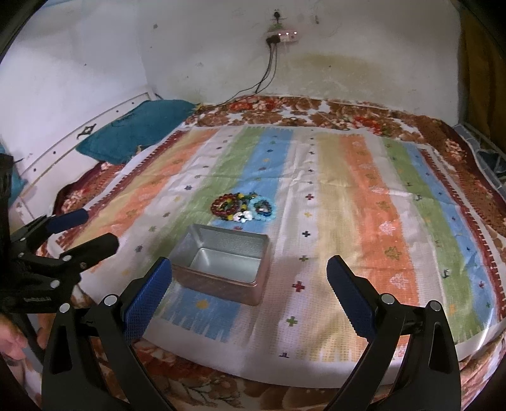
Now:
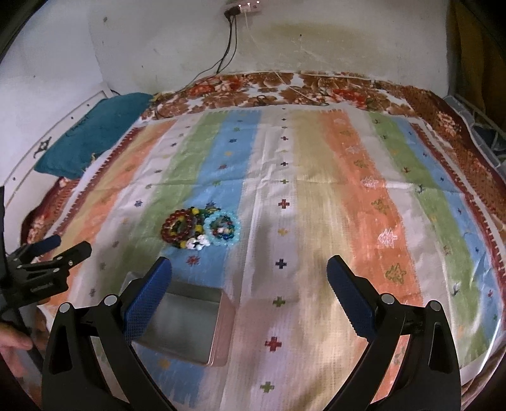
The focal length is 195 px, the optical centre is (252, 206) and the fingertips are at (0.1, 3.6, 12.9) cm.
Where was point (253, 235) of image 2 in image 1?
[286, 215]
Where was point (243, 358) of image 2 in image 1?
[274, 297]
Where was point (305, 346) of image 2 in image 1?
[322, 293]
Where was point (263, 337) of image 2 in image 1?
[291, 282]
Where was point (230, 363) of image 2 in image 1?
[262, 302]
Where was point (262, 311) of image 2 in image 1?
[291, 264]
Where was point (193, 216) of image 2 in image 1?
[239, 199]
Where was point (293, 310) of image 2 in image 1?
[314, 264]
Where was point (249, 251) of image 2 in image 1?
[282, 225]
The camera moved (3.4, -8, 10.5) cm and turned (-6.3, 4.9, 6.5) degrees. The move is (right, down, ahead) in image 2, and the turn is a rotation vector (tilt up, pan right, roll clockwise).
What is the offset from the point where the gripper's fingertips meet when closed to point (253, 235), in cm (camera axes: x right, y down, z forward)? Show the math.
In image 1: (286, 215)
Lens distortion: small
Corrected for the turn = (286, 215) rotated by (6.3, -4.9, -6.5) degrees = (269, 191)
Disparity in y = 191 - 235 = -44 px
Pixels from centre = 191 - 206 = -15 px
Depth = (focal length * move down - pixels from centre * move ahead) / disparity = (195 * (-8) - (-15) * 10.5) / (-44) = (-1560 - (-157.5)) / (-44) = -1402.5 / (-44) = 31.9 cm
Right of the camera = (x - centre x) * depth / focal length = (253 - 252) * 31.9 / 195 = 0.2 cm
Down from the camera = (y - centre y) * depth / focal length = (235 - 206) * 31.9 / 195 = 4.7 cm
Offset = (right, down, depth) - fingertips = (0.2, 4.7, 31.9) - (0.1, 3.6, 12.9) = (0.1, 1.1, 19.0) cm
Between the fingers? no
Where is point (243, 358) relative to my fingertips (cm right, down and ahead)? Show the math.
In image 1: (274, 297)
Lens distortion: too large to triangulate
Depth ~ 18.6 cm
Right of the camera ~ -1.1 cm
Down from the camera ~ 18.6 cm
Offset = (right, down, depth) - fingertips = (-1.1, 18.6, 18.6) - (0.1, 3.6, 12.9) = (-1.2, 15.0, 5.7) cm
Between the fingers? no
